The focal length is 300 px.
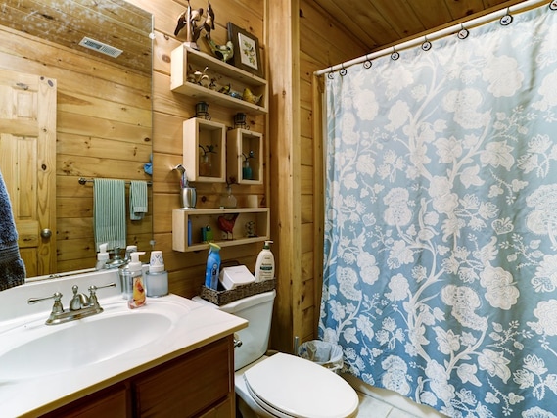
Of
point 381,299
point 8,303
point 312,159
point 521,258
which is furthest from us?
point 312,159

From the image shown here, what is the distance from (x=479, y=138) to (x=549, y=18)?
48 cm

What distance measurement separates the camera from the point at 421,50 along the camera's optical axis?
1477 millimetres

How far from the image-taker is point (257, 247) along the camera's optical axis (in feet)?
5.57

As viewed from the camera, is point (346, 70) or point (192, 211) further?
point (346, 70)

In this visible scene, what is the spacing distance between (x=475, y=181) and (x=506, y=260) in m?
0.35

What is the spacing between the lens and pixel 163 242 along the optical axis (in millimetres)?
1272

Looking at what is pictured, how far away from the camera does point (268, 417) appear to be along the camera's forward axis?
3.46 ft

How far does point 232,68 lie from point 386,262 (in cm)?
122

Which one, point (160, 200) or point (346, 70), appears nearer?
point (160, 200)

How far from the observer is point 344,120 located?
1.70 meters

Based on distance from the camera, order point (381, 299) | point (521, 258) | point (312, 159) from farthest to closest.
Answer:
point (312, 159) > point (381, 299) > point (521, 258)

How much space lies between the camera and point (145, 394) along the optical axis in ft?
2.30

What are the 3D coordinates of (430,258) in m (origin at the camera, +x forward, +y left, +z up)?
(1.44, -0.71, -0.23)

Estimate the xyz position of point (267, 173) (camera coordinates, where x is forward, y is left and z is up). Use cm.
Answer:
(175, 6, 20)

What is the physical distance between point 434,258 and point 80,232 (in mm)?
1480

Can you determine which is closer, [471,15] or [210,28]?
[210,28]

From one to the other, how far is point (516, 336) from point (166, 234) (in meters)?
1.50

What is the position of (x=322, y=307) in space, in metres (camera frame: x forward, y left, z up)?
(1.78, -0.25, -0.58)

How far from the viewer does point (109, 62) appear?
1115mm

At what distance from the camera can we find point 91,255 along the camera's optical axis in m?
1.07

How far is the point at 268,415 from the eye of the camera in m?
1.05

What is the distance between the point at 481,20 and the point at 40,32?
1.69 m
